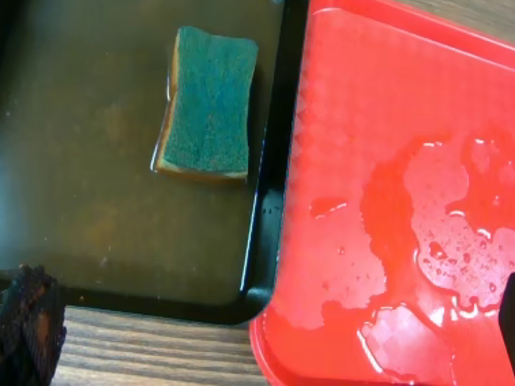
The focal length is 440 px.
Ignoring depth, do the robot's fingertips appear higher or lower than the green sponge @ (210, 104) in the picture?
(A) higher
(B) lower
(B)
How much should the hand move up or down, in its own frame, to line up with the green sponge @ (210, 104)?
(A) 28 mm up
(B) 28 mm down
(B)
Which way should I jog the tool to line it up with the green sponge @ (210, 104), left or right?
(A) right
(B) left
(B)
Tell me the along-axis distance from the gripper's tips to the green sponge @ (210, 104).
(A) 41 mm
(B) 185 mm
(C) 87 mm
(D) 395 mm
(B)
